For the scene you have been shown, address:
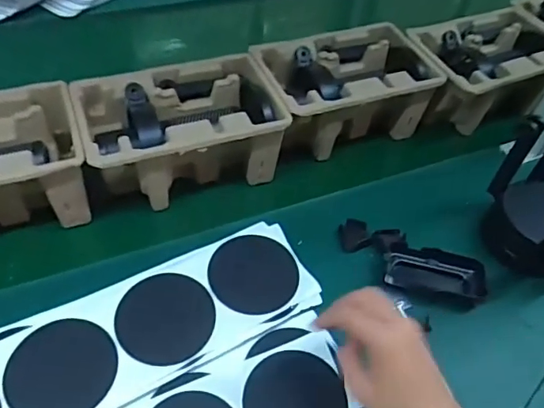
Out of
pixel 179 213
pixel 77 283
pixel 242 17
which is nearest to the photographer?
pixel 77 283

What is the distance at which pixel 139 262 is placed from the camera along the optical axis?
0.545m

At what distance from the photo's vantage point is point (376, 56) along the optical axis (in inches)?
27.49

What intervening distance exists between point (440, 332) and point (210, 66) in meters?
0.422

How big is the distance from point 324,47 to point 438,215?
10.84 inches

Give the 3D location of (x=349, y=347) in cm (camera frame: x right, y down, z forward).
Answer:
(6.4, 11.9, 40.9)

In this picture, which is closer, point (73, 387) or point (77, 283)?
point (73, 387)

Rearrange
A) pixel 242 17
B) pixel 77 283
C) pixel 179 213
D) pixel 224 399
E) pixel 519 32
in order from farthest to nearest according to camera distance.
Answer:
pixel 242 17
pixel 519 32
pixel 179 213
pixel 77 283
pixel 224 399

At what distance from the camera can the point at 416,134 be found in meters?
0.738

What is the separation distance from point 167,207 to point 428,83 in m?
0.370

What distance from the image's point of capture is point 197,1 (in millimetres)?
1018

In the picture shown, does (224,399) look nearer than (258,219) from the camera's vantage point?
Yes

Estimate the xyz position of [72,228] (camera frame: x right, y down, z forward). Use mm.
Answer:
(-230, 28, 570)

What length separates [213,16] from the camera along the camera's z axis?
1.056 meters

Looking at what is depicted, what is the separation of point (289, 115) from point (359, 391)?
30.6 centimetres

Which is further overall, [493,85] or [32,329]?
[493,85]

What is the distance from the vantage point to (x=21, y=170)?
48.5 centimetres

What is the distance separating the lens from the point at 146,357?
21.70 inches

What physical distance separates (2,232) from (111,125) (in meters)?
0.174

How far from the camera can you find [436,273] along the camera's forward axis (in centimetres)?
56.5

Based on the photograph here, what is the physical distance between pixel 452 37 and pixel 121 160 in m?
0.516

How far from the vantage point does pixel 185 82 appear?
2.032 feet

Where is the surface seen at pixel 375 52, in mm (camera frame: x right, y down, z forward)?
(147, -213, 697)
